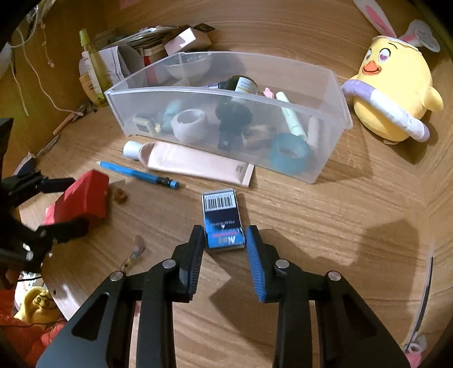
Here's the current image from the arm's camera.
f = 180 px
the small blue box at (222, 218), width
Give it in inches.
1.1 in.

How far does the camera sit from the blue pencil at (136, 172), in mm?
169 mm.

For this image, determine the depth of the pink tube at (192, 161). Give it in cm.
16.4 cm.

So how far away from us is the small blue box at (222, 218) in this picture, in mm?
130 mm.

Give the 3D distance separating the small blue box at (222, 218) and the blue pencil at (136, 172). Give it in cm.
10.8 cm.

